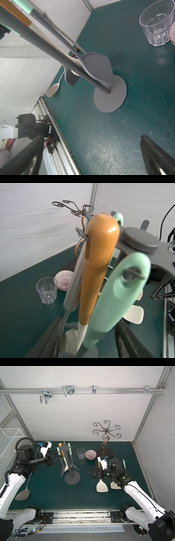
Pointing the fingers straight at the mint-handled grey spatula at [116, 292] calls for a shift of 1.5 cm to the right and 5.3 cm up.
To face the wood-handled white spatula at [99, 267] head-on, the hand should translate 0.7 cm to the right and 5.8 cm up.
